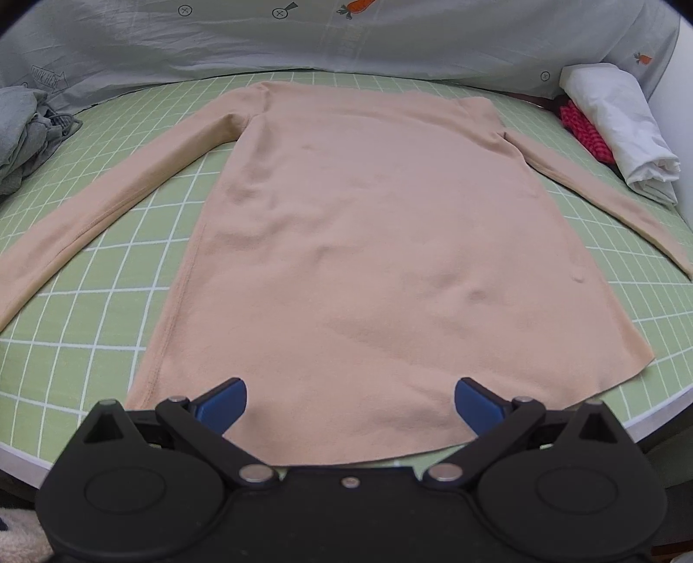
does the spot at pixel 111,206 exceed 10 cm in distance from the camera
Yes
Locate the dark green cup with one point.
I'd need a view that shows the dark green cup, and this one doesn't.
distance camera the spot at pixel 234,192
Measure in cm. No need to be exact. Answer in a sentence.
Its depth is about 25 cm.
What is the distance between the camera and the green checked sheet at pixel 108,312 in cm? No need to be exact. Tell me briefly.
Approximately 18 cm.
